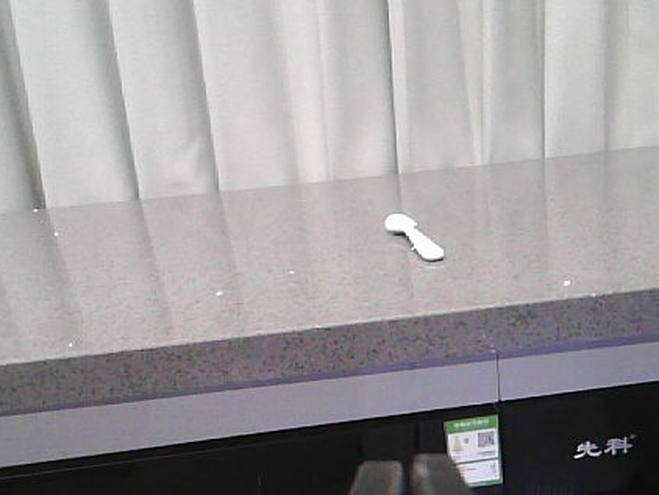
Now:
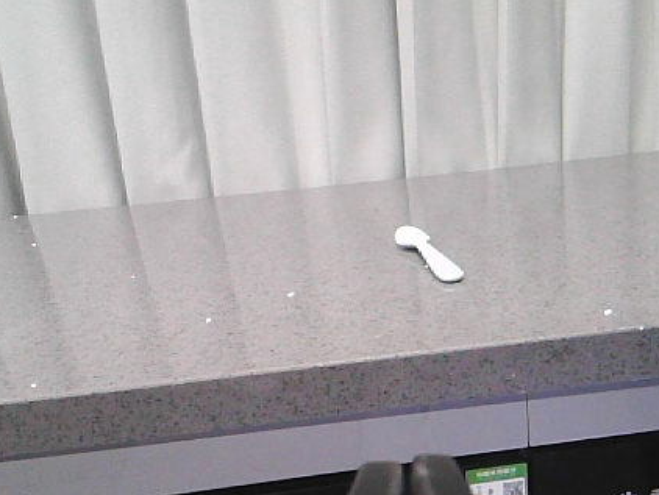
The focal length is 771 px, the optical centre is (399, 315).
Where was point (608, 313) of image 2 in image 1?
[567, 283]
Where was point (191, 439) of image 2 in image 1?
[206, 392]
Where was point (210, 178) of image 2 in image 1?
[216, 175]
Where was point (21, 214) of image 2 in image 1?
[41, 208]
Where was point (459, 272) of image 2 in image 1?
[441, 252]
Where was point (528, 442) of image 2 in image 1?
[499, 397]
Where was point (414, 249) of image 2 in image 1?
[402, 233]
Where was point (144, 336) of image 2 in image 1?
[163, 307]
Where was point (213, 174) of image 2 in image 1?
[219, 171]
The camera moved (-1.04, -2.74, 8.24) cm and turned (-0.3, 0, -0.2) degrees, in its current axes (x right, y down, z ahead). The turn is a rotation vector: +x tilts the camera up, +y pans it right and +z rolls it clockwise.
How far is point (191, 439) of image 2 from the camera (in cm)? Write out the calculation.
In image 1: (206, 392)
Lens distortion: small
Corrected for the turn = (206, 392) rotated by (0.3, 0, 0.2) degrees = (206, 387)
Disparity in y = 387 - 439 = -52 px
Pixels from centre = 387 - 315 = 72 px
Depth = (focal length × move down - pixels from centre × move ahead) / disparity = (771 × (-2.74) - 72 × 8.24) / (-52) = (-2112.54 - 593.28) / (-52) = -2705.82 / (-52) = 52.0 cm
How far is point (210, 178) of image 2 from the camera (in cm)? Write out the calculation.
In image 1: (216, 175)
Lens distortion: small
Corrected for the turn = (216, 175) rotated by (0.3, 0, 0.2) degrees = (216, 170)
Disparity in y = 170 - 178 = -8 px, too small to triangulate
Estimated depth ≈ 109.4 cm
